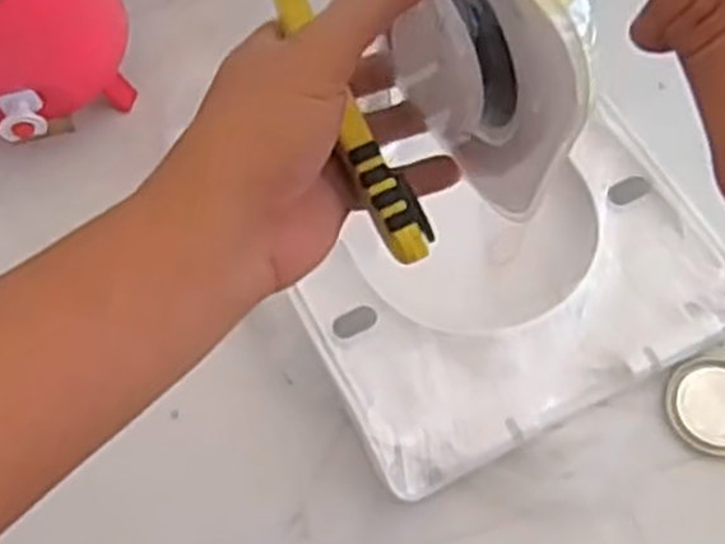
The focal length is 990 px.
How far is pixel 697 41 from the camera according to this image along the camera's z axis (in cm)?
22.8

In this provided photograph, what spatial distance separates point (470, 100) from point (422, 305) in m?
0.451

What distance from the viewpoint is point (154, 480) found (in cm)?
79.5

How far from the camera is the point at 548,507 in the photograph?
30.00 inches

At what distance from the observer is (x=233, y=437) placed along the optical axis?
807 millimetres

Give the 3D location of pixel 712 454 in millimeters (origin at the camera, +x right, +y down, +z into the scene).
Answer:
(265, 137, 770)

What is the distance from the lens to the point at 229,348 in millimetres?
810

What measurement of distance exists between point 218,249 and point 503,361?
495 mm

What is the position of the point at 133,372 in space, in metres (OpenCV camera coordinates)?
(-0.074, 0.032, 0.316)

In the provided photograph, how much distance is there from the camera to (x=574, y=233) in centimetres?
82.0

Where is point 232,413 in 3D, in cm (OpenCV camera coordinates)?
(-10.7, 11.4, 80.7)

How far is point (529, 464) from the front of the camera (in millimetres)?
770

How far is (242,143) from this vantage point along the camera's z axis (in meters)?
0.315

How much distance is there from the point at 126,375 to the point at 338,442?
1.645ft

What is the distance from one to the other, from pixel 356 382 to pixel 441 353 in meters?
0.073

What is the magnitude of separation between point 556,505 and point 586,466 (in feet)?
0.121

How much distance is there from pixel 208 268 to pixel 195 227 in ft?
0.053

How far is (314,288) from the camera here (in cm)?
80.2
